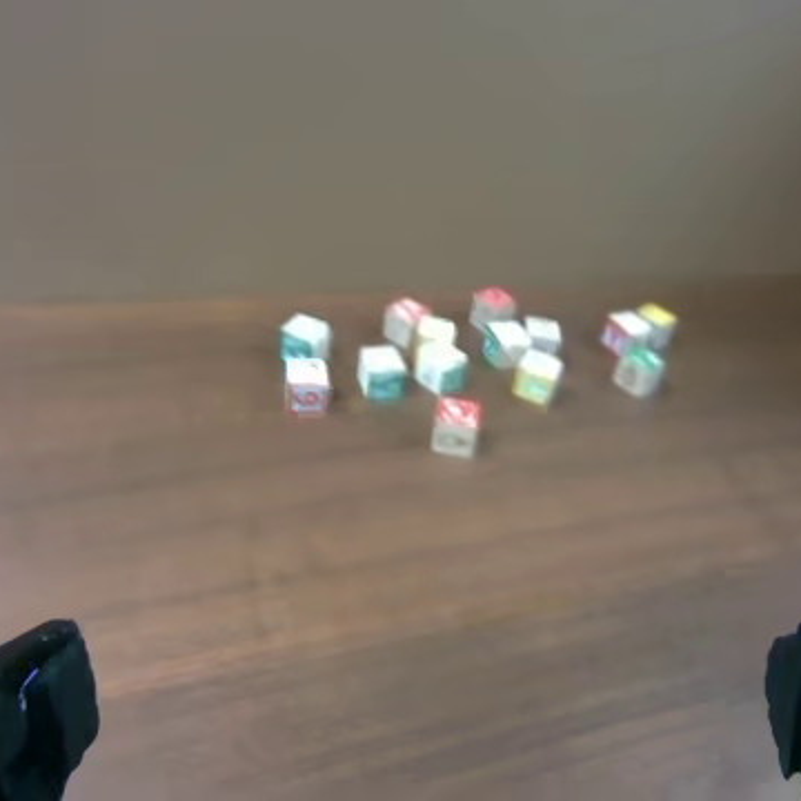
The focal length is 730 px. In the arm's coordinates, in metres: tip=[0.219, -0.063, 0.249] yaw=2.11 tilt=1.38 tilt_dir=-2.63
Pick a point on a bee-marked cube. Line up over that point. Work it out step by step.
Bee-marked cube: at (457, 412)
Where the gripper would land: below the image
Offset right in the image ~ 0.047 m
Offset up in the image ~ 0.360 m
Image right, in the arm's axes = (cos(yaw), sin(yaw)) = (cos(2.11), sin(2.11)) = (-0.513, 0.858)
Image up, in the arm's axes = (-sin(yaw), cos(yaw)) = (-0.858, -0.513)
Move = offset right * image right + offset up * image up = 0.047 * (-0.513, 0.858) + 0.360 * (-0.858, -0.513) = (-0.333, -0.144) m
Goal = tip + move = (0.219, -0.063) + (-0.333, -0.144) = (-0.114, -0.207) m
Length of the move = sqrt((-0.333)**2 + (-0.144)**2) = 0.363 m
Lined up to begin with (within 0.02 m)? 0.363 >= 0.02, so no
